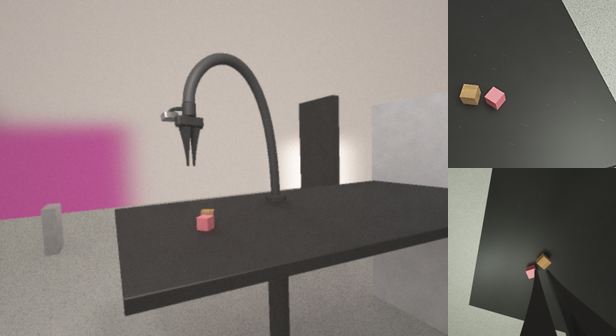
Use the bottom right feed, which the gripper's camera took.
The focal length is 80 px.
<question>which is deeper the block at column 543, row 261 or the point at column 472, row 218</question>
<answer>the point at column 472, row 218</answer>
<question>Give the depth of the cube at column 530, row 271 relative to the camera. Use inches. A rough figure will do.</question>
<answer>13 in</answer>
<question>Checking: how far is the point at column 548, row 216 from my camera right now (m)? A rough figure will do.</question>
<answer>0.30 m</answer>
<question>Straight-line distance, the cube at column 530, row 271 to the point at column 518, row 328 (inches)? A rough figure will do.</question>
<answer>70 in</answer>
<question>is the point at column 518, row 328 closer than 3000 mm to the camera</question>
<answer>yes</answer>
